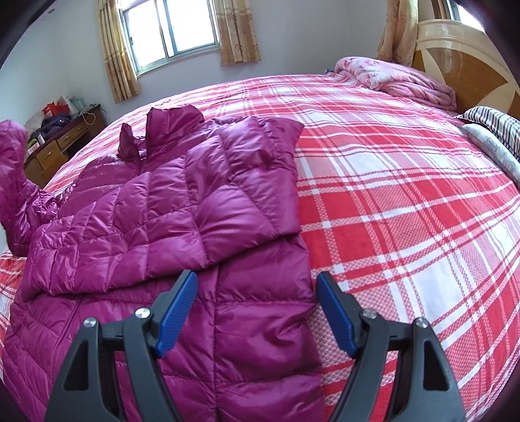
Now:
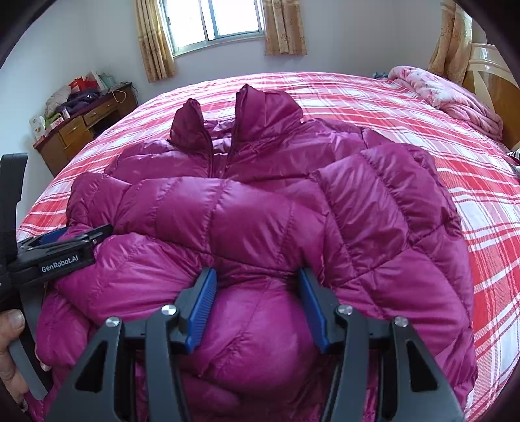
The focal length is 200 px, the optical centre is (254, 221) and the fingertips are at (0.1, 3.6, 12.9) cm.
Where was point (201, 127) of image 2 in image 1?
[131, 142]
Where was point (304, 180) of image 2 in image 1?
[175, 159]
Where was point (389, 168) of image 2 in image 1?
[229, 136]
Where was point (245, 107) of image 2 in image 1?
[151, 124]
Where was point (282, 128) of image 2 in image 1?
[184, 132]
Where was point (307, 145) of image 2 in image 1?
[193, 139]
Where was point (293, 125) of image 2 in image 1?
[192, 128]
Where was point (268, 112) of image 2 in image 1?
[170, 123]
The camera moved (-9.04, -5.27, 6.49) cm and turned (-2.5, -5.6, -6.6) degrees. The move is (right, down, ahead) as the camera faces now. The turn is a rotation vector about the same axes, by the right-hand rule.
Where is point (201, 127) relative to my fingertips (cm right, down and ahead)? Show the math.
Match in image 1: (131, 142)
Lens distortion: too large to triangulate
Depth by eye ≈ 18.5 cm
Right of the camera ≈ -5.4 cm
Down from the camera ≈ -9.8 cm
From the fingertips = (right, down, depth) − fingertips = (-5.4, -9.8, 18.5) − (0.1, 3.6, 12.9) = (-5.5, -13.4, 5.6) cm
If I closed now, would that point be between the fingertips? no
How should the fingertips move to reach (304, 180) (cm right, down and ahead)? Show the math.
Match in image 1: (175, 159)
Lens distortion: too large to triangulate
Depth by eye ≈ 13.8 cm
Right of the camera ≈ 3.6 cm
Down from the camera ≈ -3.0 cm
From the fingertips = (right, down, depth) − fingertips = (3.6, -3.0, 13.8) − (0.1, 3.6, 12.9) = (3.5, -6.6, 0.9) cm
If I closed now, would that point be between the fingertips? no
